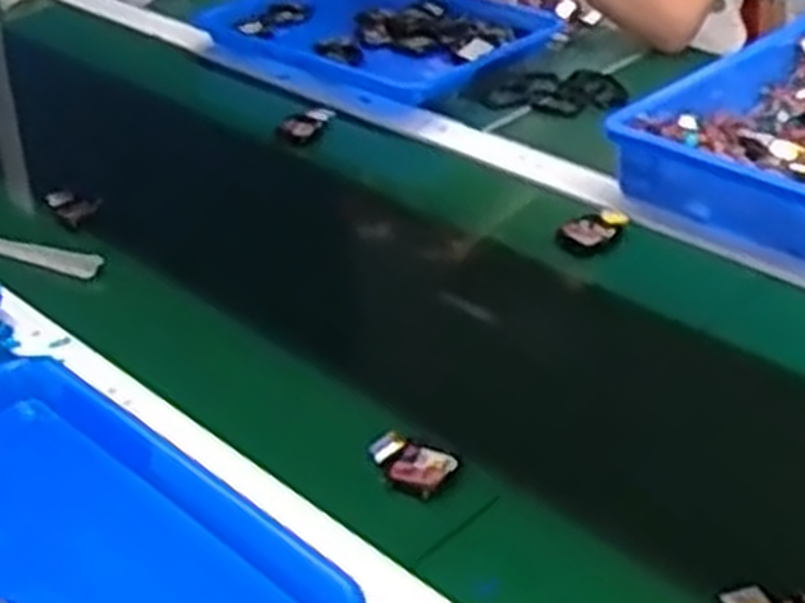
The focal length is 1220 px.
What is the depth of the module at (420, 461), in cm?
74.5
